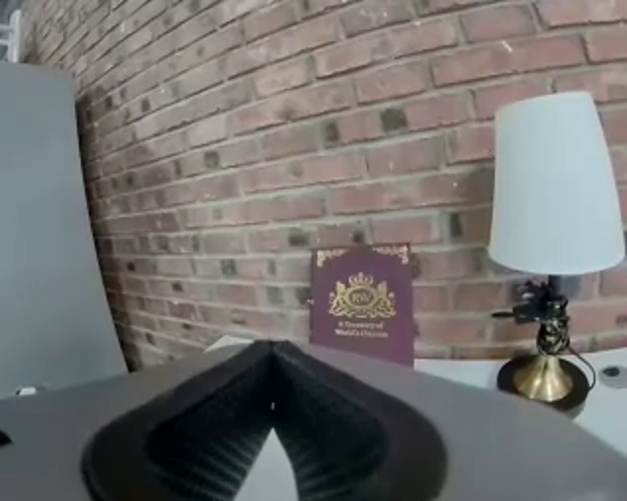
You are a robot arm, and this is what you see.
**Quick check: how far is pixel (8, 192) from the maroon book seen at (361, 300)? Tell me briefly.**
Pixel (8, 192) and the maroon book seen at (361, 300) sit about 79.2 centimetres from each other.

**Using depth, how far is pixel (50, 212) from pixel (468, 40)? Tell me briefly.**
Going straight from pixel (50, 212) to pixel (468, 40) covers 95.1 centimetres.

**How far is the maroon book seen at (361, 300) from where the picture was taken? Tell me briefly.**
The camera is separated from the maroon book seen at (361, 300) by 45.0 centimetres.

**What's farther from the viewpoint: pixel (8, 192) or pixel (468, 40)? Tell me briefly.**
When pixel (8, 192) and pixel (468, 40) are compared by camera distance, the farther is pixel (8, 192).

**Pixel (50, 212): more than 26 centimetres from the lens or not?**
yes

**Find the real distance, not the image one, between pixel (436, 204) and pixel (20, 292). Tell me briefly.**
Going straight from pixel (436, 204) to pixel (20, 292) covers 89.1 centimetres.

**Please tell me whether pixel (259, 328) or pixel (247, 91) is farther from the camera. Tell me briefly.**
Comparing how far pixel (259, 328) and pixel (247, 91) are from the camera, the farther is pixel (259, 328).

